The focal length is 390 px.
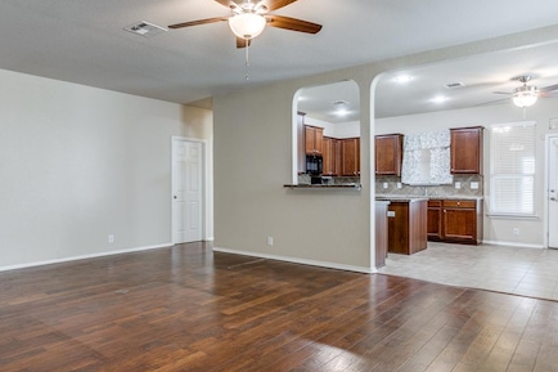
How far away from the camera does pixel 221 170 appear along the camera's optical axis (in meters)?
6.94

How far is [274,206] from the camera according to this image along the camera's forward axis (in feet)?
20.6

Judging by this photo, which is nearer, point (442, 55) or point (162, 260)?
point (442, 55)

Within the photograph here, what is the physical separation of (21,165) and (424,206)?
22.7ft

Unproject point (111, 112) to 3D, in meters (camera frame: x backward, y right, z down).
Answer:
(-6.57, -2.91, -1.26)

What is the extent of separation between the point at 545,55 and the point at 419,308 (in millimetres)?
3703

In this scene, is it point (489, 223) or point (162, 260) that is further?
point (489, 223)

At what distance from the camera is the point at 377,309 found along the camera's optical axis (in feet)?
12.2

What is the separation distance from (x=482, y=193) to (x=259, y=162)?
490 centimetres

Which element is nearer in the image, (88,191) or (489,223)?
(88,191)

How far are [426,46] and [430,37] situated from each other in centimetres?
29

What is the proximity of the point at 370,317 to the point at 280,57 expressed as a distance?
128 inches

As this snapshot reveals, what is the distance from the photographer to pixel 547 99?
7683mm

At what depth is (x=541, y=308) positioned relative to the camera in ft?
12.7

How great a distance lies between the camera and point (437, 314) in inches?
142

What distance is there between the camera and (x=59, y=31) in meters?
3.99

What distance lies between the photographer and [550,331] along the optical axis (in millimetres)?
3247

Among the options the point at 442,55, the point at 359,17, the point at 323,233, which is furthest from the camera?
the point at 323,233

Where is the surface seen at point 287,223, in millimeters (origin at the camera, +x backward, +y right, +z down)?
(-6120, 114, 588)

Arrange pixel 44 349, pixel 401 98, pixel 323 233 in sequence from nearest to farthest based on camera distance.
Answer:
pixel 44 349, pixel 323 233, pixel 401 98

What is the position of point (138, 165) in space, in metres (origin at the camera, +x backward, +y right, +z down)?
(-6.98, -2.59, -0.37)

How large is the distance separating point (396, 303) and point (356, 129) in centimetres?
685

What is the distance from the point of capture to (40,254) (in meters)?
5.55
